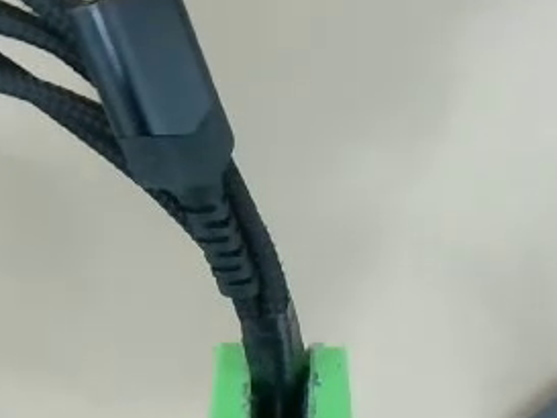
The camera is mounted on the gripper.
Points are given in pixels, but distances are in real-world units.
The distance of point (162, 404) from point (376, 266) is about 11.9cm.
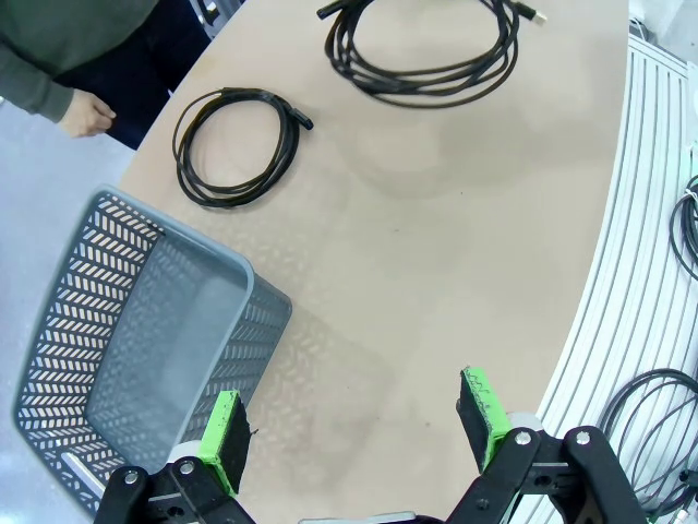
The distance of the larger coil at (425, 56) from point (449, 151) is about 15.1cm.
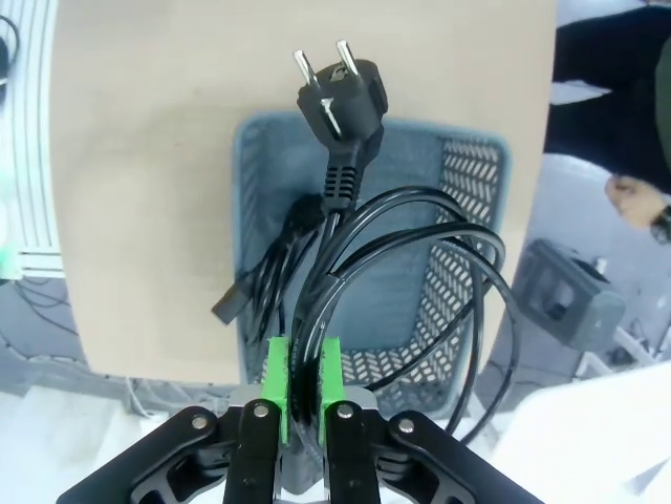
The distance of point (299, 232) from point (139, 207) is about 20.2cm.
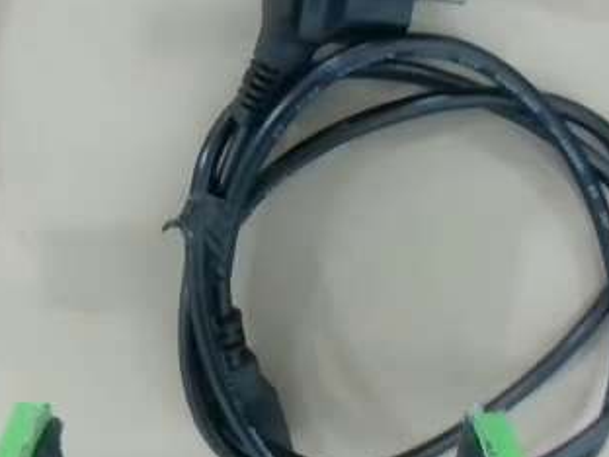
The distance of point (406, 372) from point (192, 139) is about 10.6cm.
